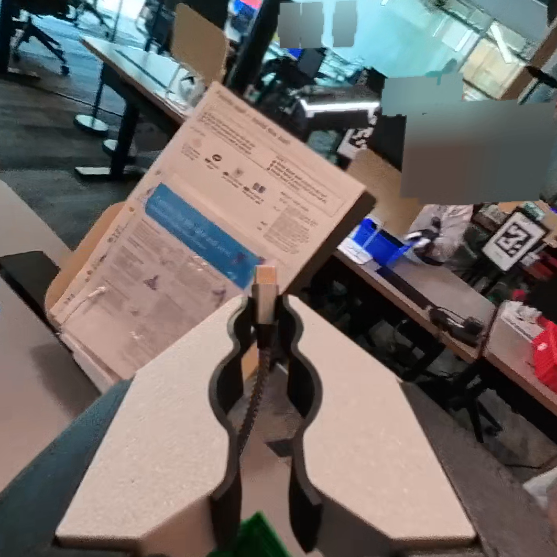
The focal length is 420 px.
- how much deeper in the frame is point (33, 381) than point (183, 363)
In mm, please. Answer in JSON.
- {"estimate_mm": 565}
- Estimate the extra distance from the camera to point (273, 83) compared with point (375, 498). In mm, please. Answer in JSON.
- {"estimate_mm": 3022}
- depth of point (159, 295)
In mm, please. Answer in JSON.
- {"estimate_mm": 632}
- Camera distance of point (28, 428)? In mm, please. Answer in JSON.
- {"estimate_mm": 595}
